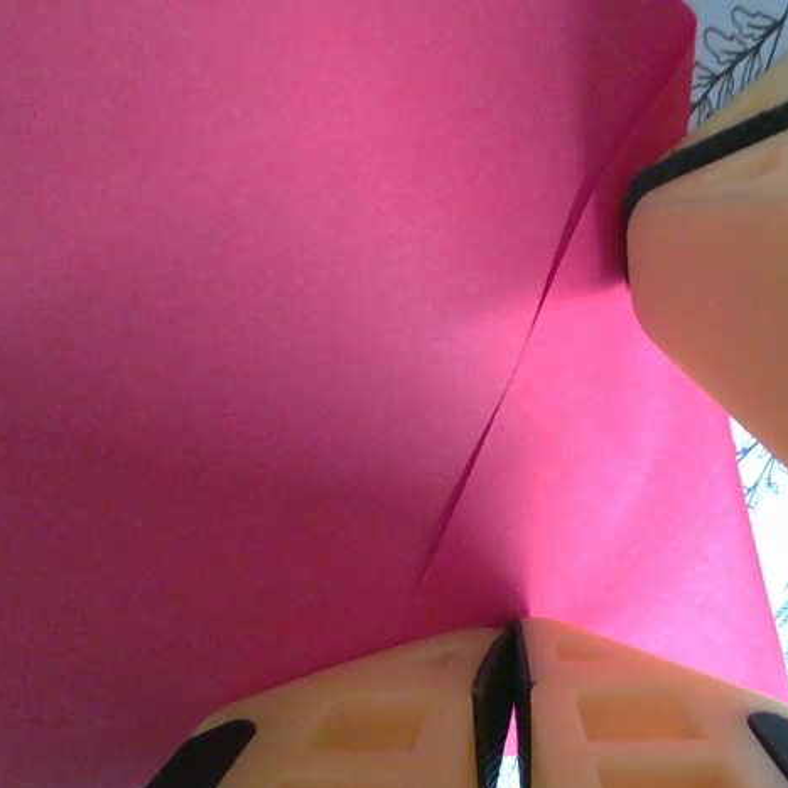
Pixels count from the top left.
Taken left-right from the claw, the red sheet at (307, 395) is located 0.019 m left.
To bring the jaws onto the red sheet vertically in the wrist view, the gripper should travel 0.045 m up.
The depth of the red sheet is 0.064 m.
